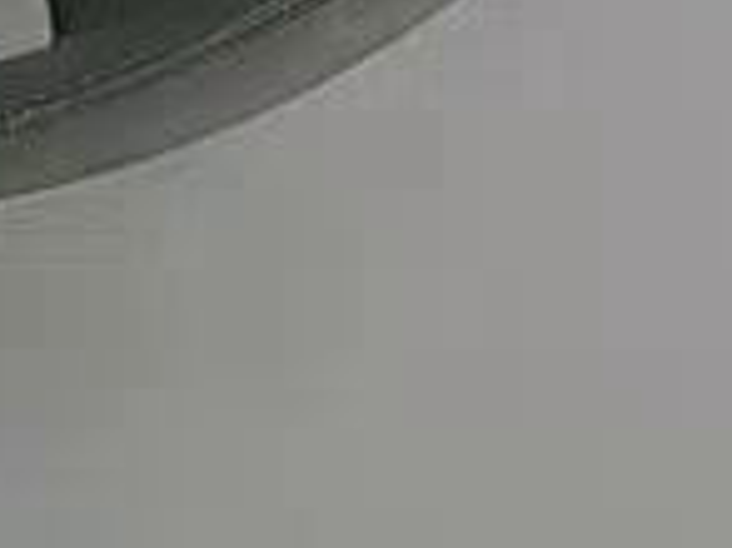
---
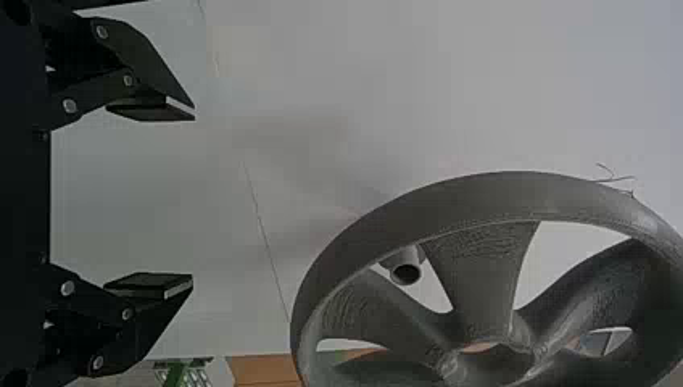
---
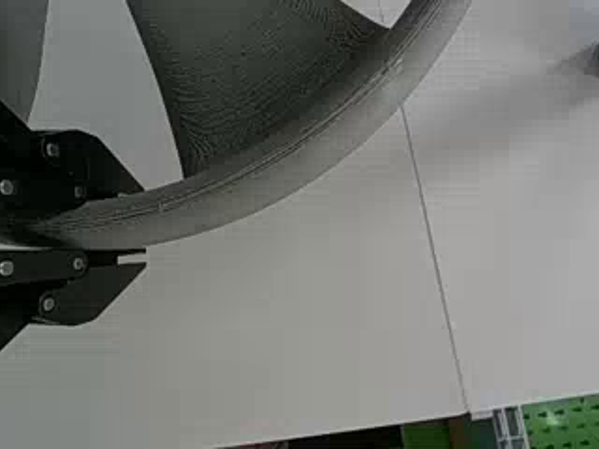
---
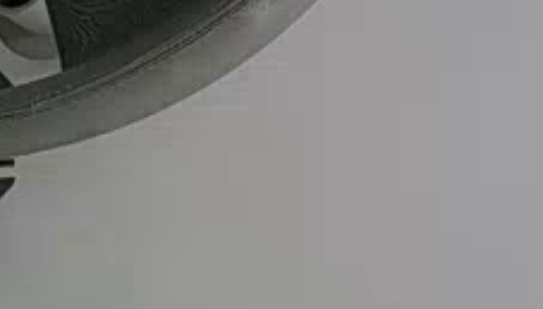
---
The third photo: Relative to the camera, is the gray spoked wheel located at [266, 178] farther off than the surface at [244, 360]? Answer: No.
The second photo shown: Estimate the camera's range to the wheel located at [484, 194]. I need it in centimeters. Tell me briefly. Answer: About 18.6 centimeters from the camera.
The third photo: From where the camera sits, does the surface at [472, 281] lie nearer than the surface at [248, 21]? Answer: No.
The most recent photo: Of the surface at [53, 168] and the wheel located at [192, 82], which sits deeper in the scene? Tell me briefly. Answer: The surface at [53, 168] is further away.
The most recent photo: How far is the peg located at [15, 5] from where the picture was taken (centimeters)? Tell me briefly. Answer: About 27.6 centimeters from the camera.
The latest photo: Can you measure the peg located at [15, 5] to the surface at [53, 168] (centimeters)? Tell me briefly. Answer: About 13.1 centimeters apart.
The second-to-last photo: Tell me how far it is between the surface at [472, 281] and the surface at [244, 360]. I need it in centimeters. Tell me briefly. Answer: Approximately 23.5 centimeters.
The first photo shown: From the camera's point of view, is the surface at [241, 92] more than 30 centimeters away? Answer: No.
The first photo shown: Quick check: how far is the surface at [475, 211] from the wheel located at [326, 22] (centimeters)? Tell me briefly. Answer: The distance is about 14.3 centimeters.
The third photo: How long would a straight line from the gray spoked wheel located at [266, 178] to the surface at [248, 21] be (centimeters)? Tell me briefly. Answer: Straight line: 6.5 centimeters.
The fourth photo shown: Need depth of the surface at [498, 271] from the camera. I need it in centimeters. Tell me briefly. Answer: I'd say 37.5 centimeters.
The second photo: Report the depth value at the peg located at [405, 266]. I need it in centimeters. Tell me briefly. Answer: Roughly 42.0 centimeters.
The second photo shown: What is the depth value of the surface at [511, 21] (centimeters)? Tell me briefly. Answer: About 37.8 centimeters.
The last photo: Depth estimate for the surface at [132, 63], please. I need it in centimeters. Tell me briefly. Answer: Depth: 10.5 centimeters.
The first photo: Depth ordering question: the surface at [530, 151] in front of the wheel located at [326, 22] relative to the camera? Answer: No.
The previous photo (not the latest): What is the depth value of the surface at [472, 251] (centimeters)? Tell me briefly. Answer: I'd estimate 37.3 centimeters.
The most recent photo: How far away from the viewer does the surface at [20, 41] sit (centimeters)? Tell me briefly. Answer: Depth: 28.4 centimeters.
